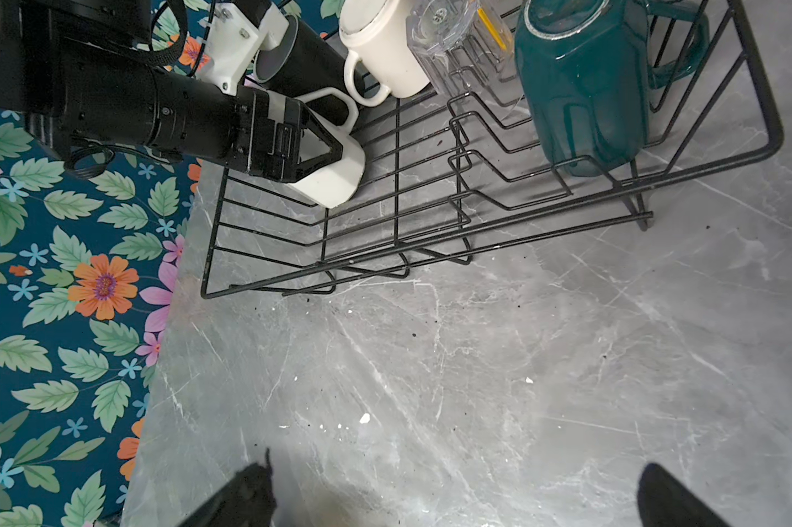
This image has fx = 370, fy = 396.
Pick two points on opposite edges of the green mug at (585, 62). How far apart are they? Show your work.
True span ≈ 9.3 cm
Opposite edges: (518, 26), (648, 97)
Span in the image = sqrt((648 - 518)^2 + (97 - 26)^2) = 148 px
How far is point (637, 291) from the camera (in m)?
0.28
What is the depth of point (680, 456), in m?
0.24
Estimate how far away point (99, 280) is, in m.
0.64
